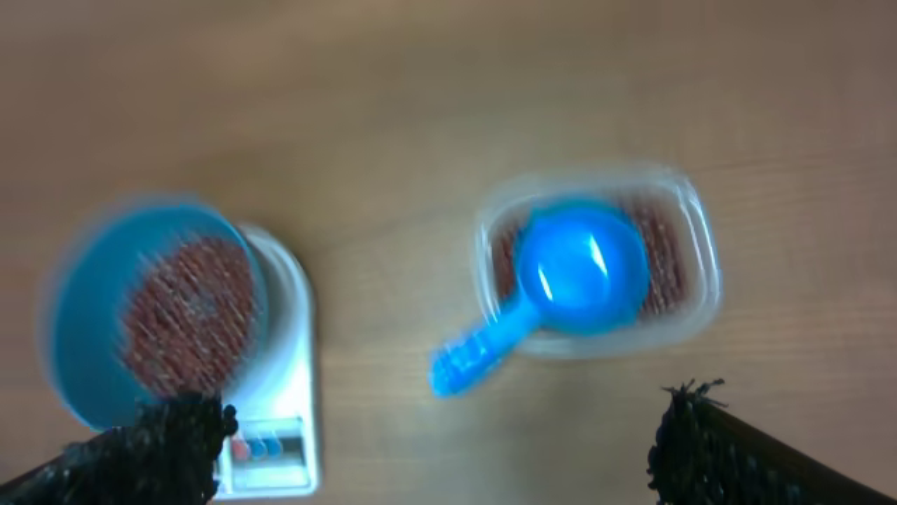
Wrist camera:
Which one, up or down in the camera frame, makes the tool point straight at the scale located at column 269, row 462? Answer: down
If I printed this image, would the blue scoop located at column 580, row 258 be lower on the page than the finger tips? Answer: no
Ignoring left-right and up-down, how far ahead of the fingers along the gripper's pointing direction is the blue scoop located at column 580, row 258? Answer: 8.1 inches
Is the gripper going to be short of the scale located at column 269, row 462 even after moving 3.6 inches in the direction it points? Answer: yes
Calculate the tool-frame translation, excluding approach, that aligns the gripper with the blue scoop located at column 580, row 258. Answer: 3.6 inches to the right; 2.4 inches down
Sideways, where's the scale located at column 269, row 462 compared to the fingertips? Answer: 5.6 inches to the left
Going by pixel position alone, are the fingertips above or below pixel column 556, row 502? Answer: above
